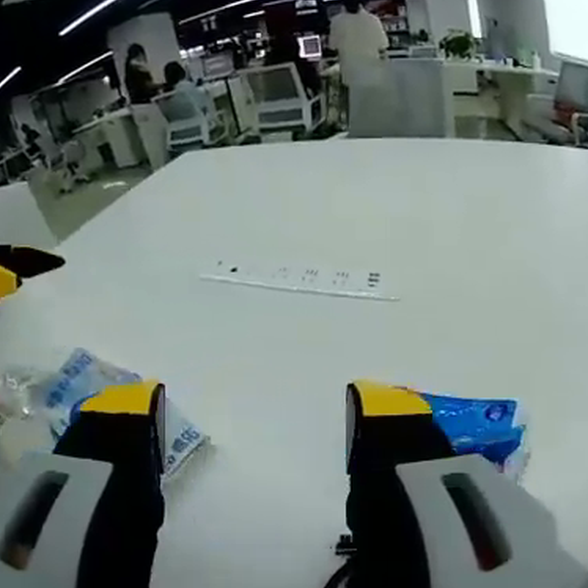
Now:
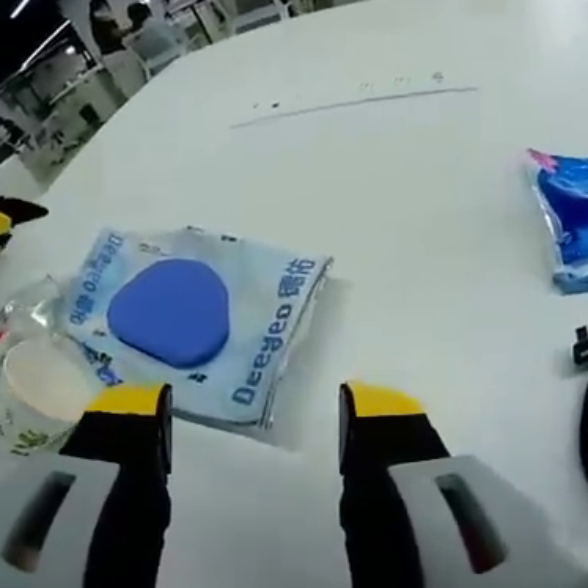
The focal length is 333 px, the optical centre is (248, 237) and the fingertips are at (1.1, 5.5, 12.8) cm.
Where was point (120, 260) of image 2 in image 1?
[86, 375]
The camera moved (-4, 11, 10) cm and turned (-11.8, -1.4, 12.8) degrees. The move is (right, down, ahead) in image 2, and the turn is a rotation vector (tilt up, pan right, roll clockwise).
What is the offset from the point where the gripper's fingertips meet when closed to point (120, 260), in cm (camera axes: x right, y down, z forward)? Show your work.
Match in image 1: (86, 375)
Lens distortion: too large to triangulate
Depth: about 27.3 cm
Right of the camera: about -11.1 cm
Down from the camera: about 2.0 cm
Offset = (right, down, depth) - fingertips = (-11.1, 2.0, 27.3) - (1.1, 5.5, 12.8) = (-12.2, -3.5, 14.5) cm
Between the fingers? no
